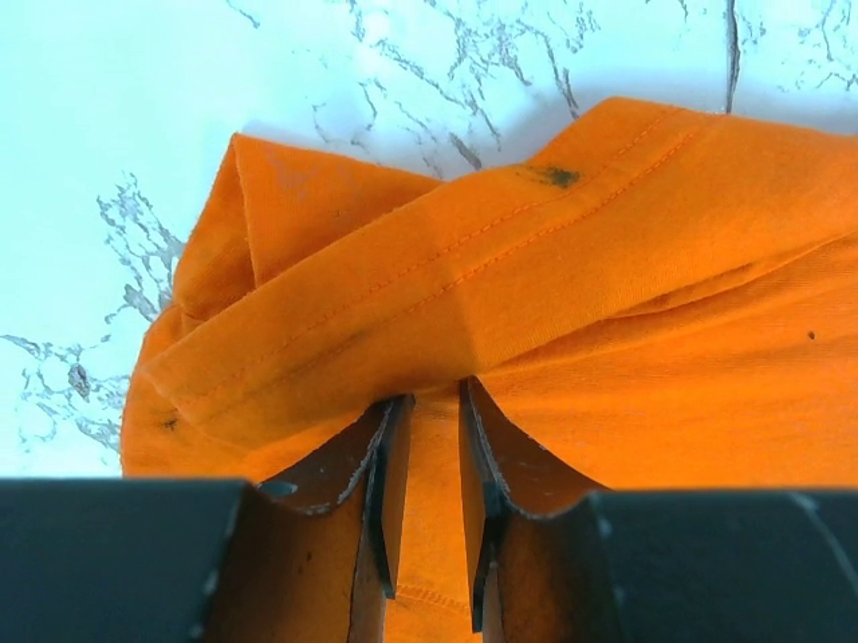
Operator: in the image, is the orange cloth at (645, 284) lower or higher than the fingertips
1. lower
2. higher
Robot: 2. higher
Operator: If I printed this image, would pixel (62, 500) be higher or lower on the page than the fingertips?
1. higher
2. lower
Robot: 2. lower
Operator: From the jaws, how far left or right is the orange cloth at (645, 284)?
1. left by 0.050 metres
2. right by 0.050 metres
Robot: 2. right by 0.050 metres
